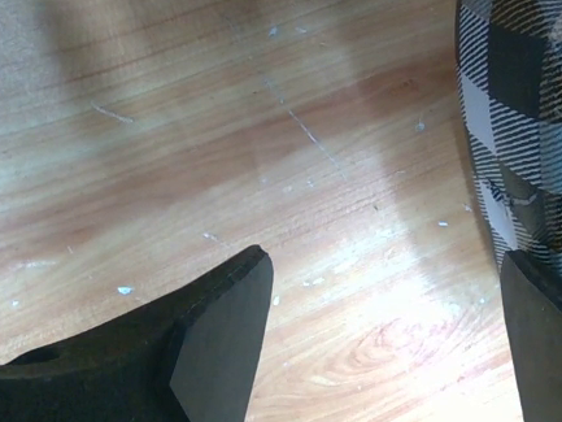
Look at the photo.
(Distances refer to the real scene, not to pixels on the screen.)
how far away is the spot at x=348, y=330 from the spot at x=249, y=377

About 0.082 metres

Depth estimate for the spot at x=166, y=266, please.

About 0.181 metres

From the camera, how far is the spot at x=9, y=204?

About 0.162 metres

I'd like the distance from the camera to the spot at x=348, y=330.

About 0.210 metres

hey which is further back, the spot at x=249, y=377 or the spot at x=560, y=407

The spot at x=249, y=377

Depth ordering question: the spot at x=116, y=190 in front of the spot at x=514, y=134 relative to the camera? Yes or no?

No

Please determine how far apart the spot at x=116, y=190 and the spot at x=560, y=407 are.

About 0.125 metres

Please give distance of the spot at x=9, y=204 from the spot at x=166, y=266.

About 0.045 metres

